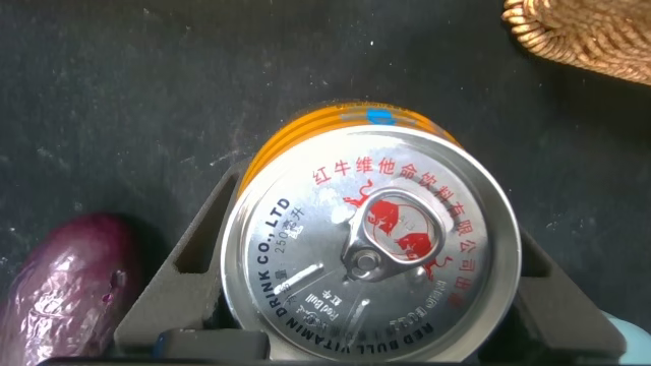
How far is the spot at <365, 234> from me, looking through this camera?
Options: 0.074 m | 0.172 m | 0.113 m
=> 0.074 m
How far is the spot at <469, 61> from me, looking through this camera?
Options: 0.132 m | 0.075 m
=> 0.132 m
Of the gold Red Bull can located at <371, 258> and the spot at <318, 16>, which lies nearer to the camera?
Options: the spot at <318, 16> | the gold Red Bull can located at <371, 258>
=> the gold Red Bull can located at <371, 258>
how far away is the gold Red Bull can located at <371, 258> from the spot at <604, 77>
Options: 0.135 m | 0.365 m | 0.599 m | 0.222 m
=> 0.135 m
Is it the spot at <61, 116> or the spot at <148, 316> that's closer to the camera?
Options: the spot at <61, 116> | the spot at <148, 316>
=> the spot at <148, 316>
